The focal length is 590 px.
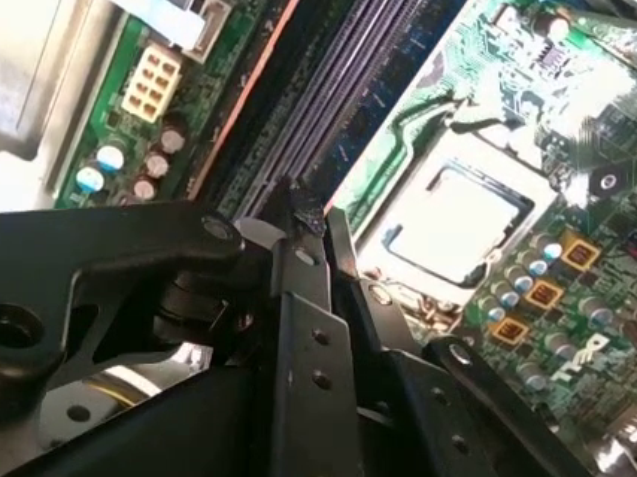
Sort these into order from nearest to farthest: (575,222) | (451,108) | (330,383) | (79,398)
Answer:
1. (330,383)
2. (451,108)
3. (575,222)
4. (79,398)

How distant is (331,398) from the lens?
0.080 m

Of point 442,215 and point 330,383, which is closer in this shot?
point 330,383

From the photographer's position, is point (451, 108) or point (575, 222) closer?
point (451, 108)

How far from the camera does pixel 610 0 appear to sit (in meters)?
0.139

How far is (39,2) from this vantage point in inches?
6.79

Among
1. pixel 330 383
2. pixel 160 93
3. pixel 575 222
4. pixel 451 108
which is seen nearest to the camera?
pixel 330 383

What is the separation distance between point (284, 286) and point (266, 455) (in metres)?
0.041

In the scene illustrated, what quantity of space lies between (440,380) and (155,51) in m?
0.112

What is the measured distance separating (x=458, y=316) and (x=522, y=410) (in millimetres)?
107

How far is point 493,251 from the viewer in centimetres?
20.3

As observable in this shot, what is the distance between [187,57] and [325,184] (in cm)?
5.2

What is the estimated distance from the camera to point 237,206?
18.6 cm

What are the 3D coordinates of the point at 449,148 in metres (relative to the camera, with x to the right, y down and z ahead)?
(0.040, -0.028, 0.185)

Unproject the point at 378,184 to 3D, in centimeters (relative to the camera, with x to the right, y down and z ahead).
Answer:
(1.9, -1.7, 19.2)

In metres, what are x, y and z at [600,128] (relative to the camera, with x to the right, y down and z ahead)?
(0.088, -0.034, 0.191)

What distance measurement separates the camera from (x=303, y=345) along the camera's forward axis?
0.089m

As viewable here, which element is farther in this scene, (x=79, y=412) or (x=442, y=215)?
(x=79, y=412)

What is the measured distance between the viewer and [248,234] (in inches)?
5.02

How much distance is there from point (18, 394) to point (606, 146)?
187mm

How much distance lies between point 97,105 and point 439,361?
0.123 meters

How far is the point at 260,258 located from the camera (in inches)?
4.77

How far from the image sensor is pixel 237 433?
0.248 ft
